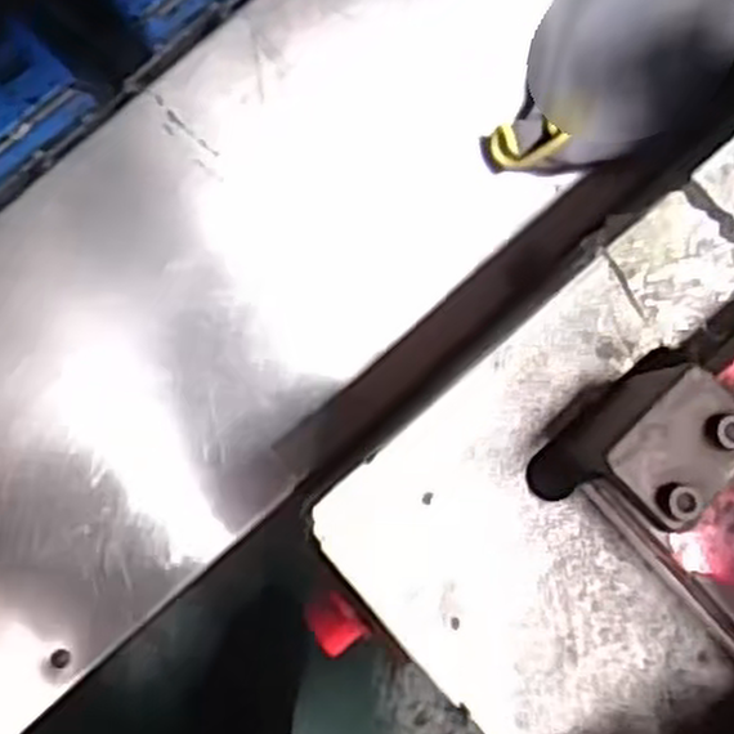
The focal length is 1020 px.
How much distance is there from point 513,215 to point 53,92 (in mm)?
282

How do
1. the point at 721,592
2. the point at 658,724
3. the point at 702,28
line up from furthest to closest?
the point at 702,28 > the point at 658,724 > the point at 721,592

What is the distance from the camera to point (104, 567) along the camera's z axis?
21.74 inches

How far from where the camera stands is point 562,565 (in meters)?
0.413

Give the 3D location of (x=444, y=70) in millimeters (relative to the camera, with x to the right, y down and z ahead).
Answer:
(45, -172, 588)

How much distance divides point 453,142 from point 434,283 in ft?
0.276

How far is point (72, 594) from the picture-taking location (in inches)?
21.88

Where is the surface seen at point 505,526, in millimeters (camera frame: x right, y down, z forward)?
(54, 62, 411)

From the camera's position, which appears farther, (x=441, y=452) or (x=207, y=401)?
(x=207, y=401)

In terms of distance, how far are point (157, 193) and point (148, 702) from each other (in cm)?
77.9

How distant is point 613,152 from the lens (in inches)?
22.00

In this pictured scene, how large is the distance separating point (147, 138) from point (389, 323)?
17.3 cm

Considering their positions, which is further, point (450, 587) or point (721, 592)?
point (450, 587)

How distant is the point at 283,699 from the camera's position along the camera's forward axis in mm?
1164

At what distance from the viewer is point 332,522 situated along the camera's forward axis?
40.7 centimetres

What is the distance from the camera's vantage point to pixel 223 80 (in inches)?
22.62

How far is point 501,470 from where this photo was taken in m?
0.412

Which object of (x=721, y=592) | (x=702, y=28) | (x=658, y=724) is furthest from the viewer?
(x=702, y=28)

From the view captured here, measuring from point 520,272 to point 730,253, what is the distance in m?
0.156

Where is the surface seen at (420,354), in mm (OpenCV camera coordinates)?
(29, -7, 573)

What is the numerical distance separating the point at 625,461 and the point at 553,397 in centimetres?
6.0

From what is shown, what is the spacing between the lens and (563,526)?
0.413 meters

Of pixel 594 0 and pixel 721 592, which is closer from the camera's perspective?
pixel 721 592
